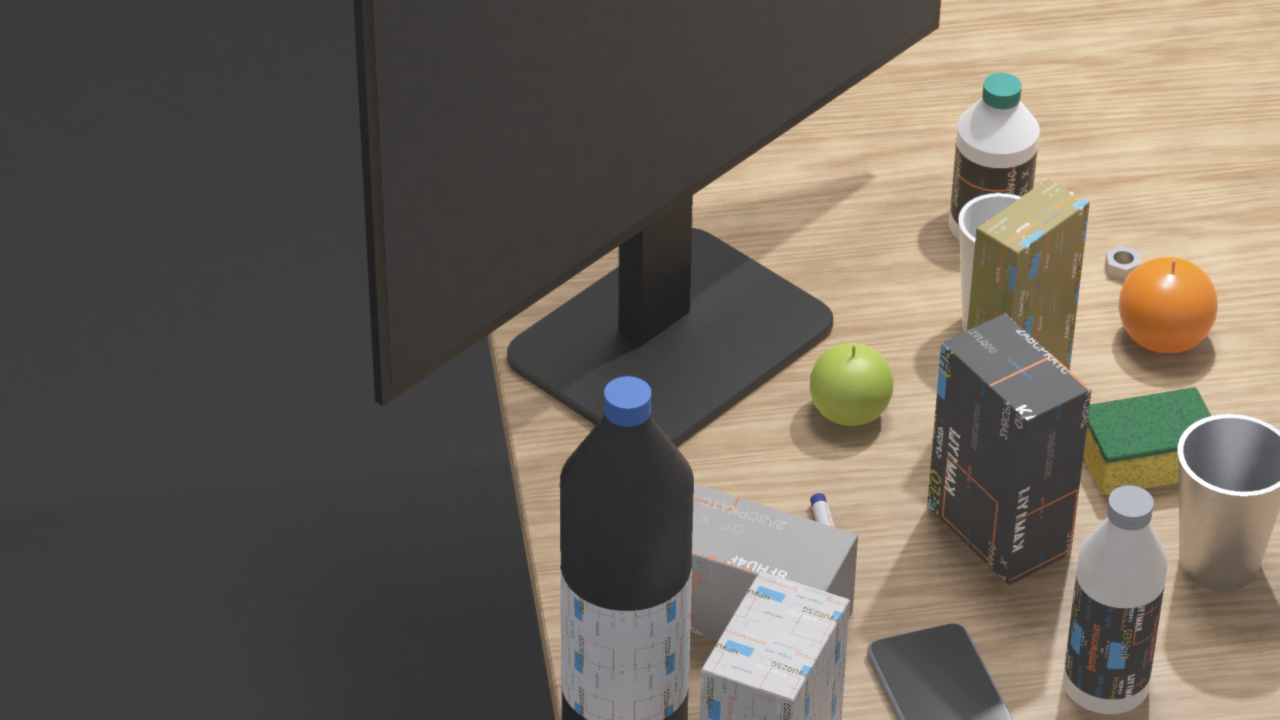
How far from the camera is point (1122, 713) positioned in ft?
8.410

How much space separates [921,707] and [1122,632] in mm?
153

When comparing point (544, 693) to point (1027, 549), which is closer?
point (1027, 549)

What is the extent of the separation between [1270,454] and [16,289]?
1.758 m

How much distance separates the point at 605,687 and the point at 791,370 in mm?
434

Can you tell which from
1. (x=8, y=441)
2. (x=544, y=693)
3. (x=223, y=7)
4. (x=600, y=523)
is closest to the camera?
(x=600, y=523)

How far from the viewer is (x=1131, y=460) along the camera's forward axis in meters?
2.704

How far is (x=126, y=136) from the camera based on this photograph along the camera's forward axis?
13.672ft

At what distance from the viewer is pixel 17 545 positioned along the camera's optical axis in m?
3.684

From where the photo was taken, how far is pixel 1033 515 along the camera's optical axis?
103.05 inches

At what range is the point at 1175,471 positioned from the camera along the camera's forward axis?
272.3cm

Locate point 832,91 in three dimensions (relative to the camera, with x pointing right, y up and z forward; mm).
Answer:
(149, 208, 2838)

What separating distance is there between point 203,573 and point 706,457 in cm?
103.9

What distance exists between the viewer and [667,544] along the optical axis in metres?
2.389

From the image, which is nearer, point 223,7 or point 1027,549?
point 1027,549

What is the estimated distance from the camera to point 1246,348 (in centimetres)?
284.6

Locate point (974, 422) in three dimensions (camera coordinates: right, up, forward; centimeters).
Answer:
(23.8, -4.4, 260.5)
